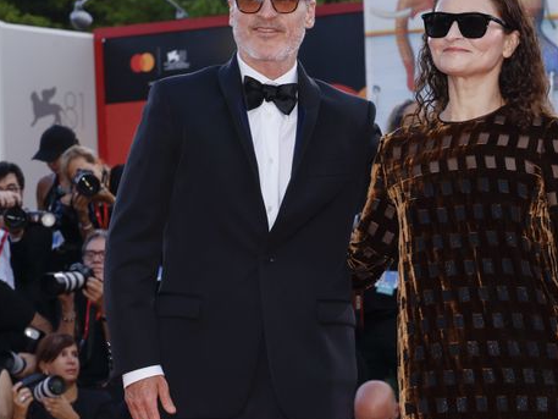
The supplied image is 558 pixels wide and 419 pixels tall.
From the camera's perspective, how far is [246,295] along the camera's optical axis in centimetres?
371

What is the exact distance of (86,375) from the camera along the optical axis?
849 centimetres

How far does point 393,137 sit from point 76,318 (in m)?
5.28

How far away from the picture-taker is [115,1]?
47.2m

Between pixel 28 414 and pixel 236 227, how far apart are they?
4735 mm

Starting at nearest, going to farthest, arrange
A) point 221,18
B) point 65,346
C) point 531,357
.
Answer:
point 531,357 < point 65,346 < point 221,18

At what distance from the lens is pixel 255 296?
3.71m

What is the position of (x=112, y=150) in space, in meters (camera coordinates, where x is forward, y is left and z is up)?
(20.71, 2.16, 0.76)

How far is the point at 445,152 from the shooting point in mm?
3430

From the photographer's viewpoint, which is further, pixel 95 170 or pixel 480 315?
pixel 95 170

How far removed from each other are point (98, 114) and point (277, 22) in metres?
17.3

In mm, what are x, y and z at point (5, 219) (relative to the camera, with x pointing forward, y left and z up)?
(8672, 1486, -53)

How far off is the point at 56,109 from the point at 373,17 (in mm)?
7327

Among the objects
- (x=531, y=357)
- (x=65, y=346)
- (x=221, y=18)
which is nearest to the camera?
(x=531, y=357)

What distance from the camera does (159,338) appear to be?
3723mm

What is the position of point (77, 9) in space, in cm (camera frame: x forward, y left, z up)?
(2855, 361, 359)

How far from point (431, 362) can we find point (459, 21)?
0.74 meters

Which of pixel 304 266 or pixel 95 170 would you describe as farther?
pixel 95 170

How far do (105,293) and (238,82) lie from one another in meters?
0.60

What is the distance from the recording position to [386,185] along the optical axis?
3.58m

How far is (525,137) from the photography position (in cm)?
339

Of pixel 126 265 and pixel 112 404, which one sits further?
pixel 112 404

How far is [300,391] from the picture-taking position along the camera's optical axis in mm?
3666
